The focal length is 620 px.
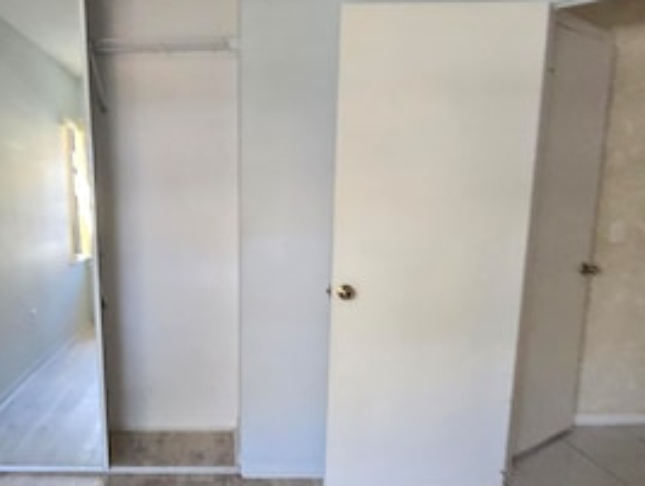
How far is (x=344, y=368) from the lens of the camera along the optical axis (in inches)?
112

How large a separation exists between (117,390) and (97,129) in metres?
1.53

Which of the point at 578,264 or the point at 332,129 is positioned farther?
the point at 578,264

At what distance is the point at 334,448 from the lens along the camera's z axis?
2.85 m

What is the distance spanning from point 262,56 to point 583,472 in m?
2.54

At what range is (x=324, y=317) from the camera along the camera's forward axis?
3.03 metres

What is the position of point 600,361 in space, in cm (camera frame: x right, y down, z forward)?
(155, 73, 405)

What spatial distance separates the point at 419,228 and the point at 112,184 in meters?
1.71

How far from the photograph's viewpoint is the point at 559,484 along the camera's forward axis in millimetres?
3156

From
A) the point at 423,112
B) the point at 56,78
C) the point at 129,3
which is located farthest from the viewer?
the point at 56,78

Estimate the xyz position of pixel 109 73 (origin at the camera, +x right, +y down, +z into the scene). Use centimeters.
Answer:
(-120, -94, 341)

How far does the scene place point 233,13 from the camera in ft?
11.6

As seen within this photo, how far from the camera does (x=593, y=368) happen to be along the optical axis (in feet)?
13.3

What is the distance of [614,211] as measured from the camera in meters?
4.01

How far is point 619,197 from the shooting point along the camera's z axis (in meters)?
4.01

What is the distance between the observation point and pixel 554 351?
3737 mm

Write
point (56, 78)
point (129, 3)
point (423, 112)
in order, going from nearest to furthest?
point (423, 112), point (129, 3), point (56, 78)

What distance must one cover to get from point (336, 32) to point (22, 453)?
103 inches

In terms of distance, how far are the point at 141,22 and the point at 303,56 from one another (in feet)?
3.50

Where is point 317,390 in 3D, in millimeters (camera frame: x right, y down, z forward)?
(-43, 729, 3036)

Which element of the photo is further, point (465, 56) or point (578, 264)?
point (578, 264)

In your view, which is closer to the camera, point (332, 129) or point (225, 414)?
point (332, 129)

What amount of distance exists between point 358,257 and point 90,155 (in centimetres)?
145
